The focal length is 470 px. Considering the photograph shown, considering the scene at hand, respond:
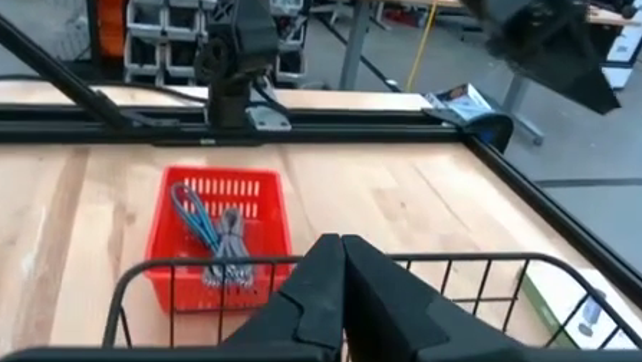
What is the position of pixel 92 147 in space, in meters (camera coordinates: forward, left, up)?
(0.550, 0.281, 0.041)

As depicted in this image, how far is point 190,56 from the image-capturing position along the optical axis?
219.1cm

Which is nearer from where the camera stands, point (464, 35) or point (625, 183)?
point (625, 183)

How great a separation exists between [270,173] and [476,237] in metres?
0.25

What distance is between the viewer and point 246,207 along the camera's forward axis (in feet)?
1.55

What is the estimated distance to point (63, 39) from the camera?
2.71 m

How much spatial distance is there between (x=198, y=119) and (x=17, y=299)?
0.33 metres

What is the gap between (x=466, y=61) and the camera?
13.358 feet

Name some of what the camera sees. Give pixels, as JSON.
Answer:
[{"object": "red tray", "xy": [213, 237]}]

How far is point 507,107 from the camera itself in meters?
3.14

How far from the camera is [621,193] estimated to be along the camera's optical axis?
103.42 inches

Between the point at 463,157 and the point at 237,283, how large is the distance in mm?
480

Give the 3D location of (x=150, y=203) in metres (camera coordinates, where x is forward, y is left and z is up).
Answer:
(0.484, 0.182, -0.024)

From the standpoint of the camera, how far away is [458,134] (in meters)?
0.74

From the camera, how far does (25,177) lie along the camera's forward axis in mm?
480

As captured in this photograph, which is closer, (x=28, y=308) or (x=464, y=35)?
(x=28, y=308)

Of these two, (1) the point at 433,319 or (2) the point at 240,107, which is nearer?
(1) the point at 433,319

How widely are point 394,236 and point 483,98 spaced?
7.336ft
